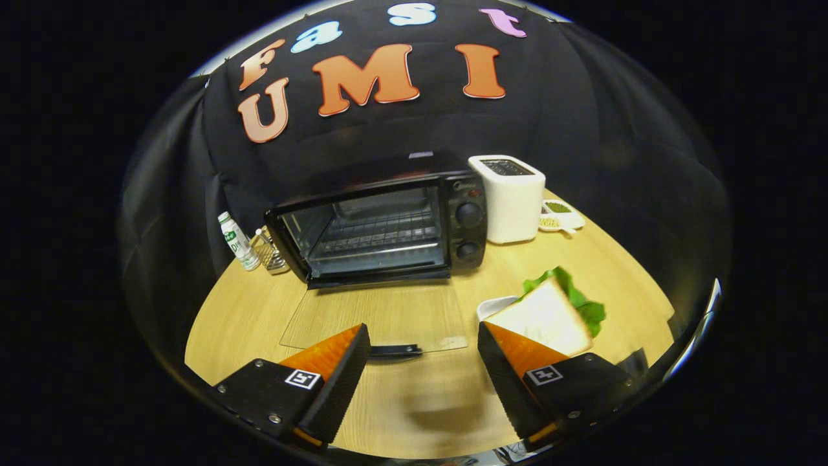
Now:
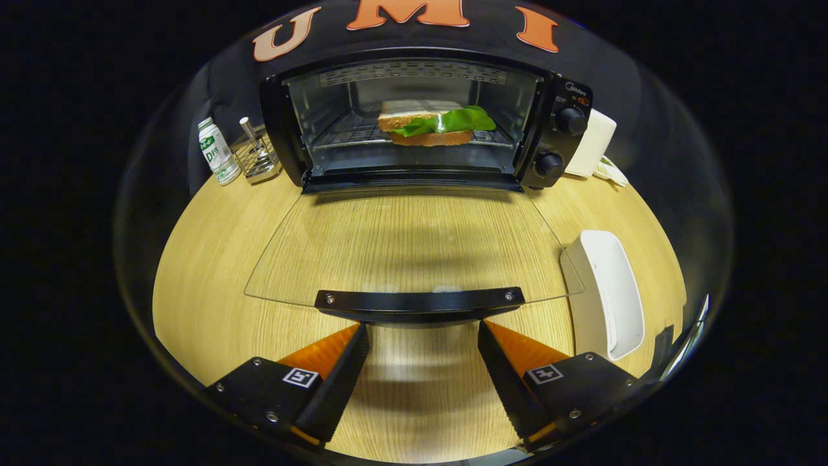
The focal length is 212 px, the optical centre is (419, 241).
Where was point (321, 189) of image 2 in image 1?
[319, 286]
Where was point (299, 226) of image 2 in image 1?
[308, 309]
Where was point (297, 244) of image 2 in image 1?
[307, 320]
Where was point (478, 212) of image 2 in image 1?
[421, 295]
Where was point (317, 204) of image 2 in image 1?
[318, 295]
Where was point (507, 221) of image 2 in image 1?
[442, 299]
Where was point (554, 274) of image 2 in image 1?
[472, 335]
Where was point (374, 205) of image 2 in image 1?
[353, 295]
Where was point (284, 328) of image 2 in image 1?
hidden
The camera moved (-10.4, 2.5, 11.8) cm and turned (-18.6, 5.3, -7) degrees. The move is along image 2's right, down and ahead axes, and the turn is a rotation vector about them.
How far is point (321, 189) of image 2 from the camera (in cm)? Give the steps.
In image 1: (319, 286)
Lens distortion: too large to triangulate
Estimated depth ≈ 21.4 cm
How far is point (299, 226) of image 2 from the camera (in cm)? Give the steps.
In image 1: (308, 309)
Lens distortion: too large to triangulate
Estimated depth ≈ 21.8 cm
